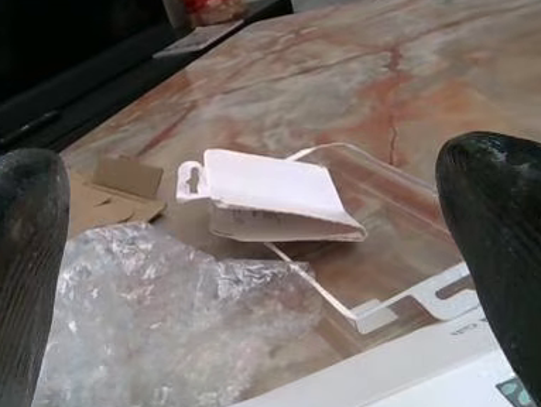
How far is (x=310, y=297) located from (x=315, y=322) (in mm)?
16

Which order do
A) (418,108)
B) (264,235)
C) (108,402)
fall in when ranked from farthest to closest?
(418,108) → (264,235) → (108,402)

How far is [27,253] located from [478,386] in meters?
0.15

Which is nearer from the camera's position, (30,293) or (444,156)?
(30,293)

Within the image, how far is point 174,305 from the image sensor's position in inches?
9.21

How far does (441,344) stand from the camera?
0.21m

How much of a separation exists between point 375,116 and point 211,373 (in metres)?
0.30

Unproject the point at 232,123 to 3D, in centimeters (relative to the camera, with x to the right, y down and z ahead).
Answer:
(-3.8, -7.6, 55.3)

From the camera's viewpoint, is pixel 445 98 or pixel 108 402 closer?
pixel 108 402

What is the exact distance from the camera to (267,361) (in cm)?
23.6

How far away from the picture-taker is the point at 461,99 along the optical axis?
0.45m

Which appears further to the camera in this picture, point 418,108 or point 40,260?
point 418,108

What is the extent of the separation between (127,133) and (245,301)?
430 millimetres

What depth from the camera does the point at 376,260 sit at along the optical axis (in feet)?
0.96

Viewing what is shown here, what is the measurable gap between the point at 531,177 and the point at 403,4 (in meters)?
0.78

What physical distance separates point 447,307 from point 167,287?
11.7 centimetres

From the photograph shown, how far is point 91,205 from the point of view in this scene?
1.470 feet

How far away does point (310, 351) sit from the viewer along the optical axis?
0.24m

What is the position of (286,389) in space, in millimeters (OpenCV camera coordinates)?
(5, 68, 210)

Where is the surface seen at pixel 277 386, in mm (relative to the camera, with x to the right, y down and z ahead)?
(2, 73, 227)

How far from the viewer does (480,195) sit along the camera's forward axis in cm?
8.9

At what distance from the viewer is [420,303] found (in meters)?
0.26

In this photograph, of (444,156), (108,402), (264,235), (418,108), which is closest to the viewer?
(444,156)
